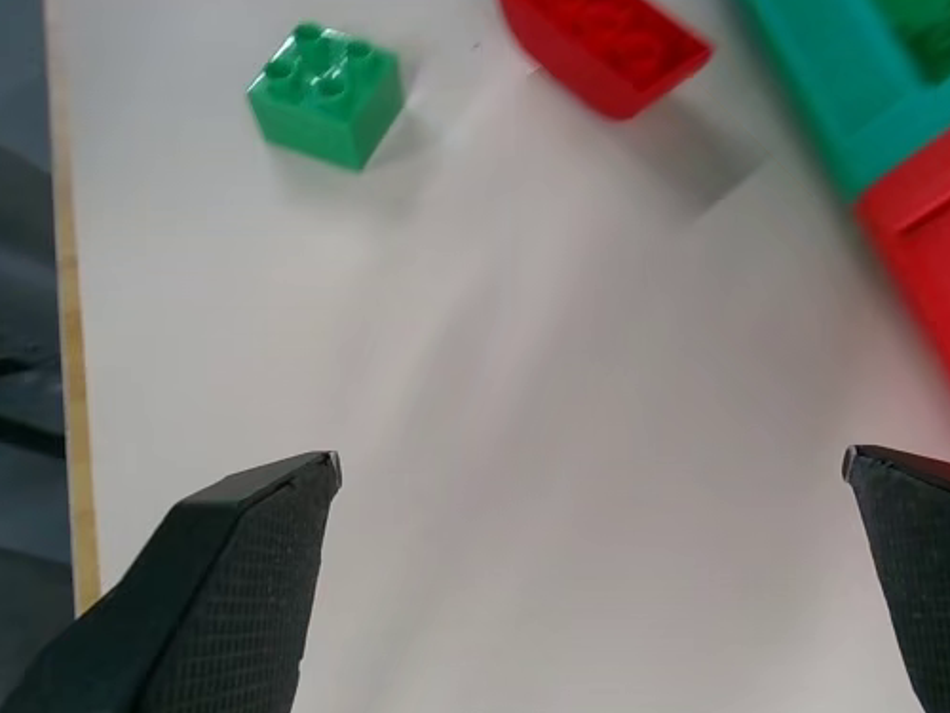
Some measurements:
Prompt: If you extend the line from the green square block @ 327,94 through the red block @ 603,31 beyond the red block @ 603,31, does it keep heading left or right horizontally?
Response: right

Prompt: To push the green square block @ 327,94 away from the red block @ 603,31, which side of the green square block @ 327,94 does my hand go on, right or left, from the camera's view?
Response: right

